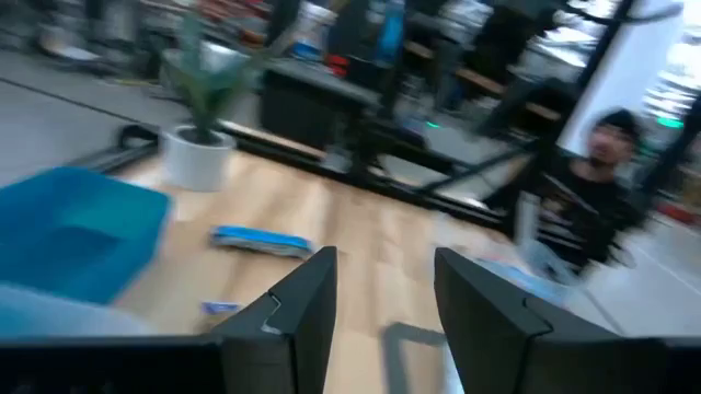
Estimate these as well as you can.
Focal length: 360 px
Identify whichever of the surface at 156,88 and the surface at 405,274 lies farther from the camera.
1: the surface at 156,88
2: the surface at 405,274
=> 1
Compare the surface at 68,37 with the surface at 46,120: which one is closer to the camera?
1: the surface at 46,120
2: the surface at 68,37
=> 1
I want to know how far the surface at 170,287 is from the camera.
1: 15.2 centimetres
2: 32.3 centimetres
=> 2
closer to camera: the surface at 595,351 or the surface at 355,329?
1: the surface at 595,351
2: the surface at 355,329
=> 1
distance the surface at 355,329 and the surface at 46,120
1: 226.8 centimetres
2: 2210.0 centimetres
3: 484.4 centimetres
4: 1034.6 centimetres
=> 1
